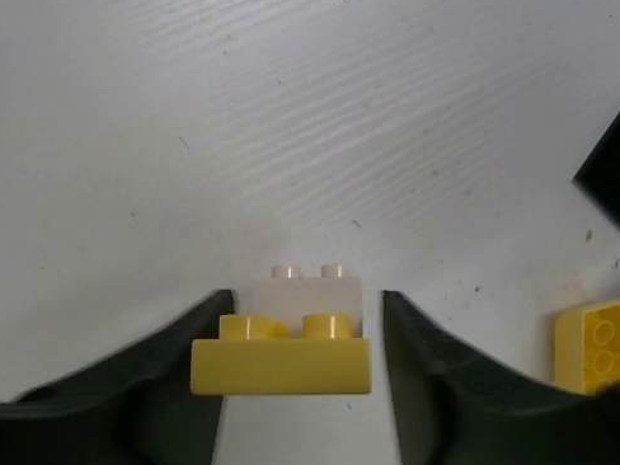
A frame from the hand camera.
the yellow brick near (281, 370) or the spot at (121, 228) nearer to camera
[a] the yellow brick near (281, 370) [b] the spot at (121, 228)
a
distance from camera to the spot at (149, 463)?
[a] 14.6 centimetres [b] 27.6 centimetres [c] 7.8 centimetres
c
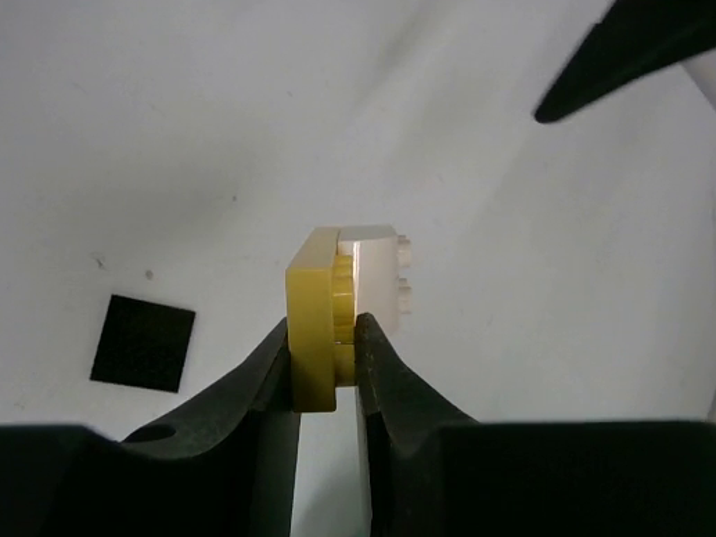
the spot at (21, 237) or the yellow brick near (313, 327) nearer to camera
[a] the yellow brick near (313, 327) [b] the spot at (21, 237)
a
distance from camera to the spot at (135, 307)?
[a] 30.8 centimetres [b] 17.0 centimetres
a
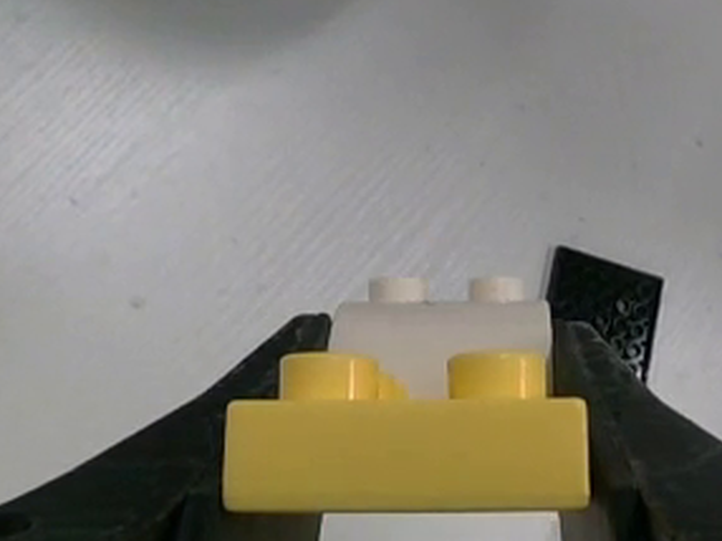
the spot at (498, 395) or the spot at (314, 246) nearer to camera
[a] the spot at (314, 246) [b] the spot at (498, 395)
b
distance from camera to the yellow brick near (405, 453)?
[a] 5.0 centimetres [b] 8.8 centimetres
b
